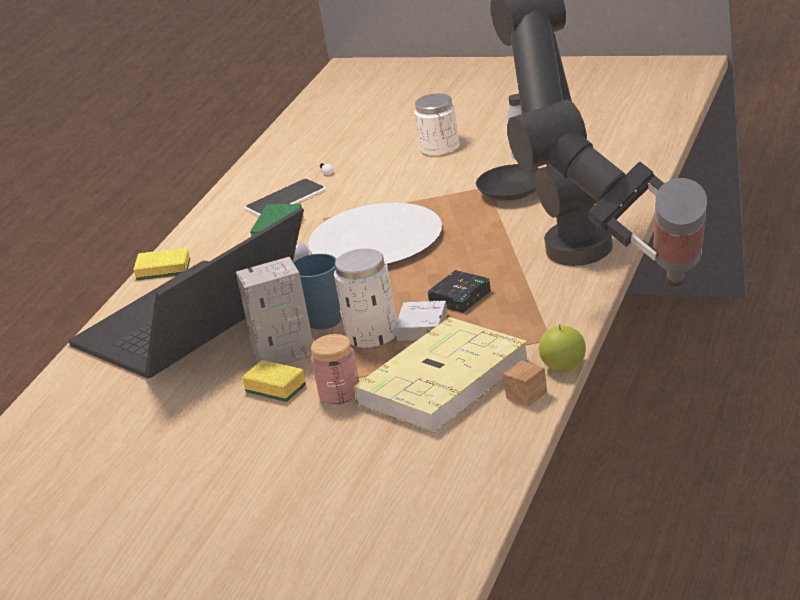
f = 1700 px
Input: Estimate the true distance between the sponge at pixel column 274, row 380 and the block at pixel column 525, row 383.
A: 0.4 metres B: 0.2 metres
Output: A
Input: what length is the jar at pixel column 334, row 368
A: 0.2 metres B: 0.1 metres
Output: B
Input: Planning a pinch grasp on the box at pixel column 276, row 311: how wide is it?
Output: 0.1 metres
